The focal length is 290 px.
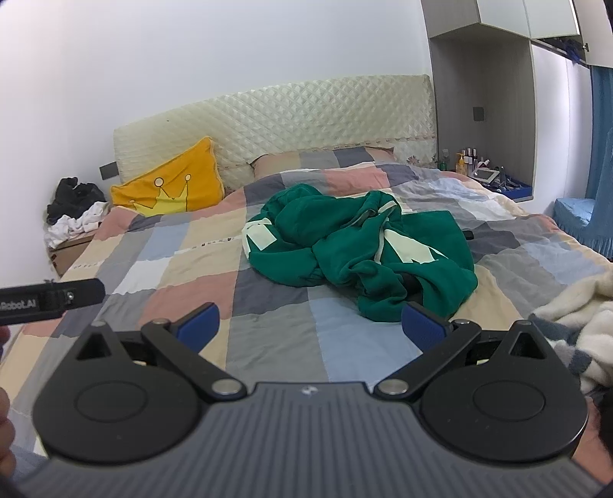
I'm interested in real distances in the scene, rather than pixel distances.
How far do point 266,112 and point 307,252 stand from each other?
94.5 cm

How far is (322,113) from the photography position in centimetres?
131.1

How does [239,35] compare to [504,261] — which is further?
[239,35]

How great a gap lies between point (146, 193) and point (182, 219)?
31.5cm

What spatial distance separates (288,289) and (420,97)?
1.313 metres

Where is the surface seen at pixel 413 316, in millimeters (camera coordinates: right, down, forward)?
(44, 35, 115)

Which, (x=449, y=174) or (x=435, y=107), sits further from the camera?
(x=435, y=107)

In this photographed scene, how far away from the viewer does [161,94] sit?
1.238 metres

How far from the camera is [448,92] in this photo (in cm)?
134.9

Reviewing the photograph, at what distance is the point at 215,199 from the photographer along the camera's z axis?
1.223 metres

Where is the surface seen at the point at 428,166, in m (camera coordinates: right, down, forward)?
(0.652, -0.403, 1.482)

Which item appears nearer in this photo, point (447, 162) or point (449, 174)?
point (449, 174)

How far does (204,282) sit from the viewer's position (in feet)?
2.158

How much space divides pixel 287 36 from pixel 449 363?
1.581 meters

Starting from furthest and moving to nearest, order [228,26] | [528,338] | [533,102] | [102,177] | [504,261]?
1. [102,177]
2. [228,26]
3. [533,102]
4. [504,261]
5. [528,338]

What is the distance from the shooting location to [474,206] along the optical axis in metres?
0.845

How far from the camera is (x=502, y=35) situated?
0.870 meters

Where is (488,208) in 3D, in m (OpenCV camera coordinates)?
(0.585, -0.097, 0.817)

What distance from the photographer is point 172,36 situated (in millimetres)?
1116

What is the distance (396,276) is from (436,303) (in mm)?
83

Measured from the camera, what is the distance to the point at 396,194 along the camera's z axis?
1042mm

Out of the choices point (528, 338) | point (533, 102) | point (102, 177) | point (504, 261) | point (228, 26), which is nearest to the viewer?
point (528, 338)

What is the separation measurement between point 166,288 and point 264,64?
1.192 meters
